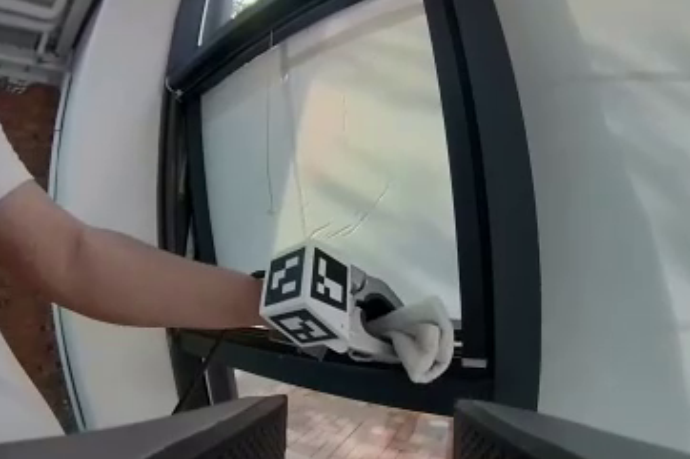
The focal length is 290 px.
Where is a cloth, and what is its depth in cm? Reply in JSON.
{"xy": [418, 330], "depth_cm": 30.8}
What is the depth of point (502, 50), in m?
0.324
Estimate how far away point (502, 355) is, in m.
0.345
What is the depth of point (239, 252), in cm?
73.3
